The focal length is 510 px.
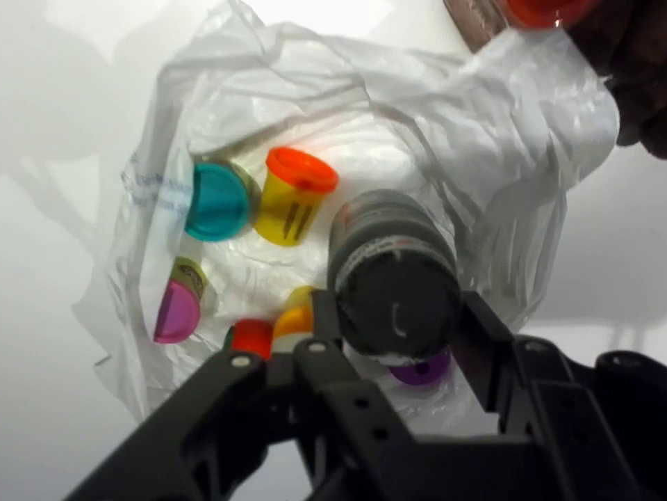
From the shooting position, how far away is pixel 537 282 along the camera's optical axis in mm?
359

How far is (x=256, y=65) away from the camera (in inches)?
10.88

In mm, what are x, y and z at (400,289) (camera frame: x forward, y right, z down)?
(167, 22, 13)

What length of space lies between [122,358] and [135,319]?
0.099ft

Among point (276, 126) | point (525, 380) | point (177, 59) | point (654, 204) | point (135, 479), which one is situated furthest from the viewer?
point (654, 204)

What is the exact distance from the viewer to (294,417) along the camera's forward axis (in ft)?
0.389

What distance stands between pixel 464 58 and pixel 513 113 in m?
0.041

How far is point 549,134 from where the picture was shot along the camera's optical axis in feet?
0.979

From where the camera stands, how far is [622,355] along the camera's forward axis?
0.409ft

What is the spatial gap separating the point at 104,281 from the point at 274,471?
24.1 cm

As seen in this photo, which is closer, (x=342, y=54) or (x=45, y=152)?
(x=342, y=54)

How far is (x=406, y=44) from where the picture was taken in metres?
0.346

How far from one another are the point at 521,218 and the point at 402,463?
28.5cm

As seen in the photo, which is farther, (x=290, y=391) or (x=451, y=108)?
(x=451, y=108)

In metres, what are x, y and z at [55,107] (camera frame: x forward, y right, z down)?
(0.360, -0.202, -0.104)

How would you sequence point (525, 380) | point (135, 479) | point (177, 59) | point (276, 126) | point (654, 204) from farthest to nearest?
1. point (654, 204)
2. point (276, 126)
3. point (177, 59)
4. point (525, 380)
5. point (135, 479)

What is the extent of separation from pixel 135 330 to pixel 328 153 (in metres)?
0.180

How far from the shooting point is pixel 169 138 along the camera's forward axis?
0.297 meters

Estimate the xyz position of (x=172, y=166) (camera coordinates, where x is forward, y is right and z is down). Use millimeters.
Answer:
(306, -98, -51)

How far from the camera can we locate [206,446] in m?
0.093

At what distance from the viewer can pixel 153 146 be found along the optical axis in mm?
289

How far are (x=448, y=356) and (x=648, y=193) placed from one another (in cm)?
18.9

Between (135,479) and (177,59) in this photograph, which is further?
(177,59)
